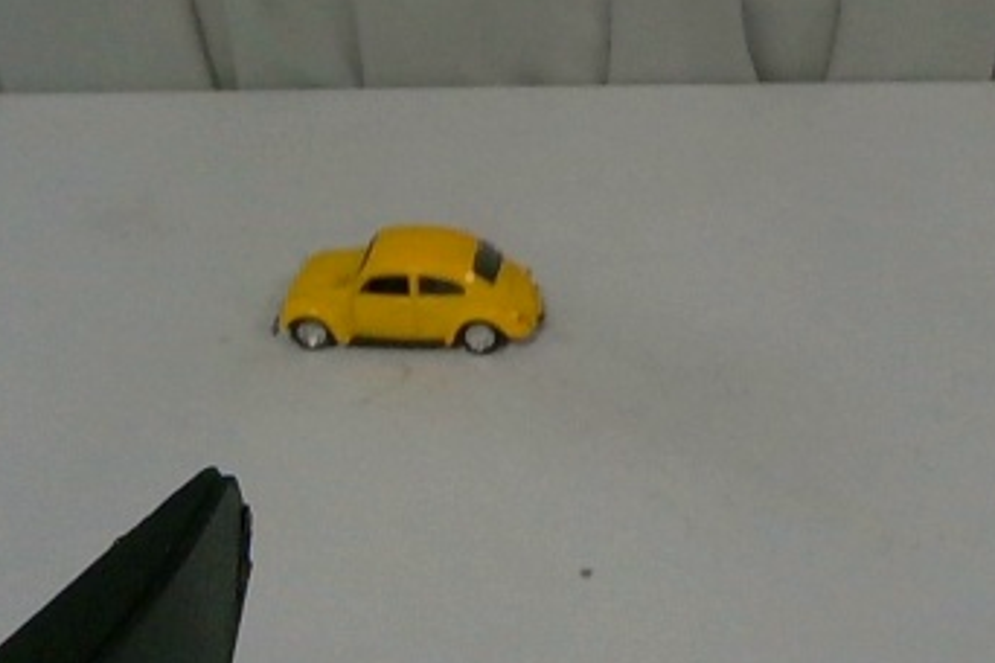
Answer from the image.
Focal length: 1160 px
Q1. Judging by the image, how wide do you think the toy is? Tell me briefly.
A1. The real width of the toy is roughly 5.0 cm.

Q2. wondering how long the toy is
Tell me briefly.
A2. The true length of the toy, not its pixel size, is 10.6 cm.

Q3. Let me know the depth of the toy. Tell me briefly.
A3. The toy has a depth from the camera of 47.9 cm.

